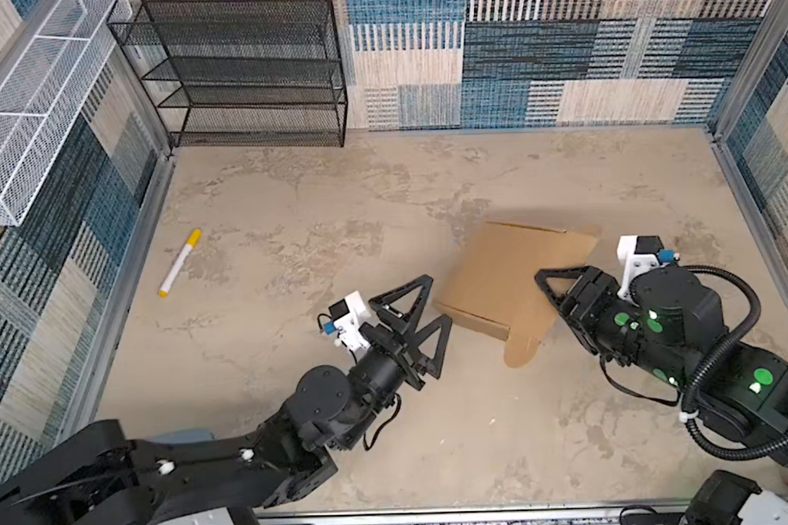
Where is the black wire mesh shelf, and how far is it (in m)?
(229, 58), 1.126 m
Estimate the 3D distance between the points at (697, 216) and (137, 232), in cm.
108.2
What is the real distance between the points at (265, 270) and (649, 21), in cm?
84.5
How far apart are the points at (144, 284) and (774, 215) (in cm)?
116.4
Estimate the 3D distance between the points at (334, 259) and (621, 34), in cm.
68.9
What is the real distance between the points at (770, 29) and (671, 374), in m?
0.79
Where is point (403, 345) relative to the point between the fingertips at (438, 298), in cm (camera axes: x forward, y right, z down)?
-8.6, -4.1, 3.6
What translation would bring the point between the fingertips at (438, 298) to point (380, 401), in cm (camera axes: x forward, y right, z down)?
-7.8, -6.9, 10.2
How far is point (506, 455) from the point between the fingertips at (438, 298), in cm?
27.5
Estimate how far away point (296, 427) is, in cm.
57.6
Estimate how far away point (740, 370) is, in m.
0.54
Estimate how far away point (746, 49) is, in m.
1.14
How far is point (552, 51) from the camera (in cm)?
114.3
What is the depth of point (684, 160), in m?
1.21
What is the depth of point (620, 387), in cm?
62.1
